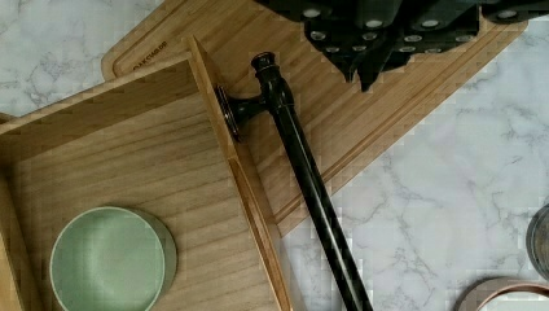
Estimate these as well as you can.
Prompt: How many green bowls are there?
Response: Just one

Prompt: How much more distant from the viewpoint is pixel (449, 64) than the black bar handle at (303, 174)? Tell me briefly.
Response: That's about 3.1 inches.

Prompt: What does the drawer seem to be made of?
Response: It seems to be made of wood.

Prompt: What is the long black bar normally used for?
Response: It is a handle for pulling the drawer open or pushing it shut.

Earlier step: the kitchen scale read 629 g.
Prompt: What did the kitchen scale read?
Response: 629 g

